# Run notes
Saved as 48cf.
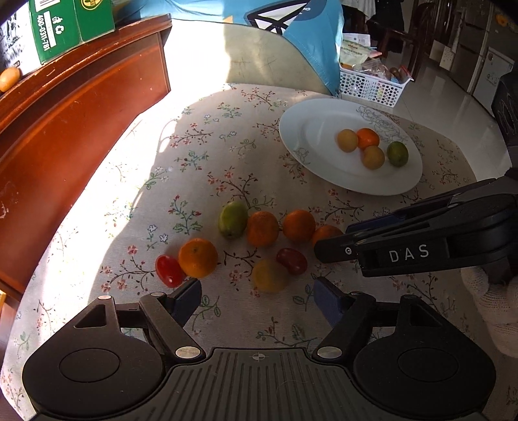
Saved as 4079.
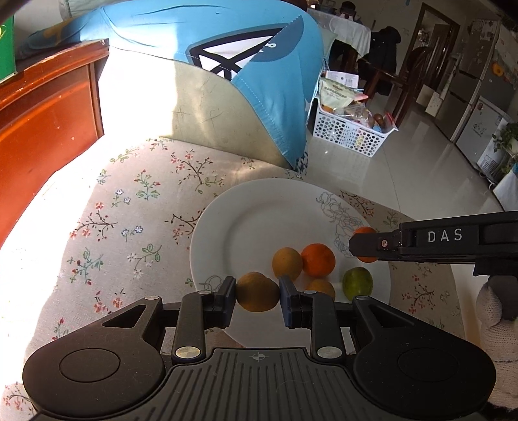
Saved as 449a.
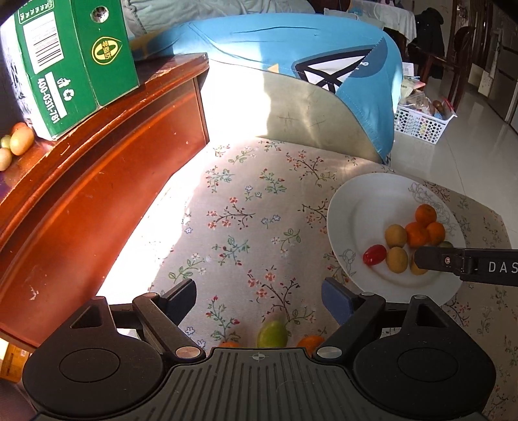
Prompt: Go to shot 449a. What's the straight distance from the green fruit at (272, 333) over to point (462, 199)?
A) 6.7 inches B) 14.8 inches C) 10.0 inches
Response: B

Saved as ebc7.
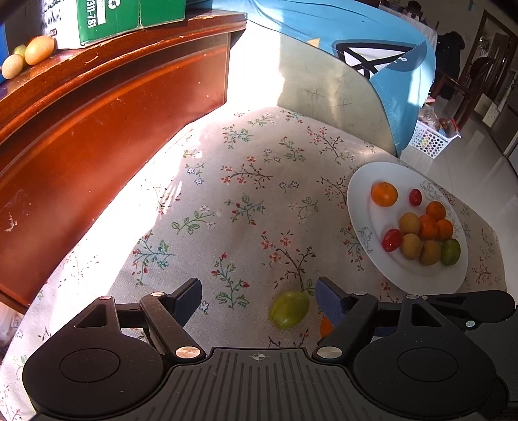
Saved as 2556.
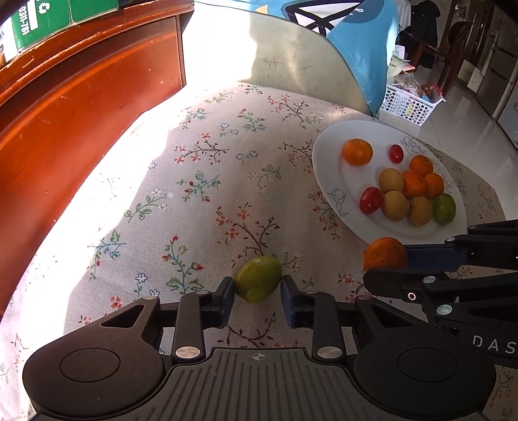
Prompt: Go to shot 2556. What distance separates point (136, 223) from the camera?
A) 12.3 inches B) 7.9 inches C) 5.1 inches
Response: B

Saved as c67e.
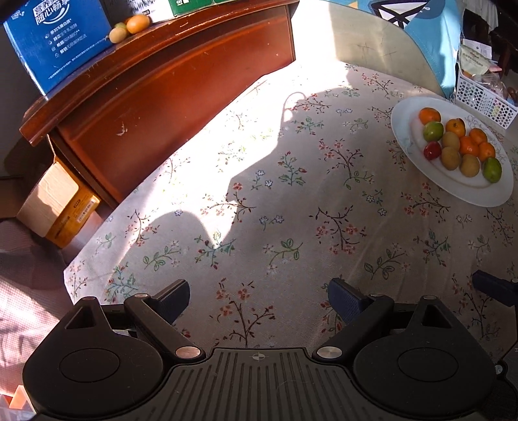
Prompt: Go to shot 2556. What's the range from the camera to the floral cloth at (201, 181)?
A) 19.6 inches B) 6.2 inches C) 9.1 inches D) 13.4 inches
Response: C

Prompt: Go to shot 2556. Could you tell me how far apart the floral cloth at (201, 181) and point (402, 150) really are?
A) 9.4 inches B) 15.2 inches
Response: A

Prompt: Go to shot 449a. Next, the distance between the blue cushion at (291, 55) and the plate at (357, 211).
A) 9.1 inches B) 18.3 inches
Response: A

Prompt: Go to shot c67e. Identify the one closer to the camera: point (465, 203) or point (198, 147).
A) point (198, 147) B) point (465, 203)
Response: B

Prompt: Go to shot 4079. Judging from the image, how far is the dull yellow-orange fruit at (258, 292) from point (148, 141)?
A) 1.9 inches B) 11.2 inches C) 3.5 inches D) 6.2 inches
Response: B

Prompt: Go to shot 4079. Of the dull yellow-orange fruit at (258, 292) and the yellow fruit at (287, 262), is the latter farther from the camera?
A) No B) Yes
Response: B

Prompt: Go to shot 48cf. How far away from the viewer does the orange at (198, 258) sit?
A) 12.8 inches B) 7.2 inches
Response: B

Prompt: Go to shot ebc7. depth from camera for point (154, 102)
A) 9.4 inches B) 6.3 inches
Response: A

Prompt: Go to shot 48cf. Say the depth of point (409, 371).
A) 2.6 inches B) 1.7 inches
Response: B

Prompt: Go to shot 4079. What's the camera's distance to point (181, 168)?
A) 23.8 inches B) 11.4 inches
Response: B

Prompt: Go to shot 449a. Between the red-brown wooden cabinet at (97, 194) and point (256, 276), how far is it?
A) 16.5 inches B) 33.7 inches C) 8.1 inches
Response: C

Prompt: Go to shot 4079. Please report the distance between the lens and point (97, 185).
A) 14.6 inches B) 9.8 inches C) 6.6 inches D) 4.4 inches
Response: B

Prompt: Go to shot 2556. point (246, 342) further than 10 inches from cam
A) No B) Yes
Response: A

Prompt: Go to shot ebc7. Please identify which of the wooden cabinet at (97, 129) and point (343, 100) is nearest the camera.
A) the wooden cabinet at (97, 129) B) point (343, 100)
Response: A

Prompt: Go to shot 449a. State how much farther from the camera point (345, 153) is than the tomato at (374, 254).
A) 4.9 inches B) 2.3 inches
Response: A

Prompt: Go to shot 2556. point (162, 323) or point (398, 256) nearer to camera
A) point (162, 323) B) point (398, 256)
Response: A

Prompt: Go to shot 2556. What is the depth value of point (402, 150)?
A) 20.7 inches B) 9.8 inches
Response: B

